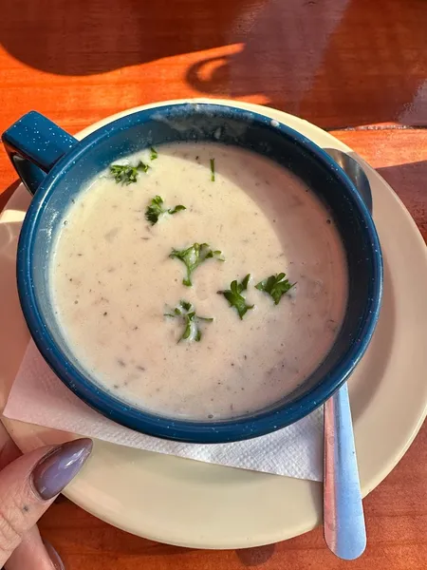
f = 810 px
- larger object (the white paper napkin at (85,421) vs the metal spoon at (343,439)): The metal spoon
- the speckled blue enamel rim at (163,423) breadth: 4.9 in
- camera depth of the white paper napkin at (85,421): 12.2 in
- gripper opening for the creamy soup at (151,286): 4.3 in
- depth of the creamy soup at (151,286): 12.7 in
